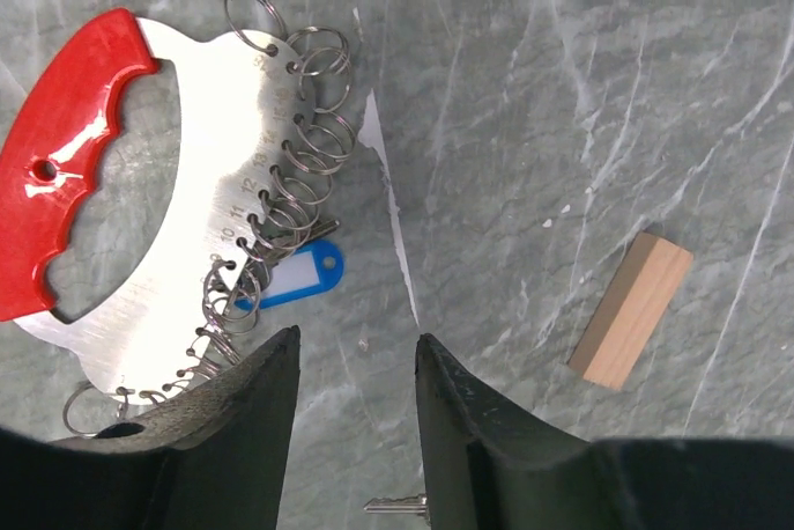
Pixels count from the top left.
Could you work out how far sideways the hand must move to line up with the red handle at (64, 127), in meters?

Left 0.100 m.

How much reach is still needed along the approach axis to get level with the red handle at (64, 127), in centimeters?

6.2 cm.

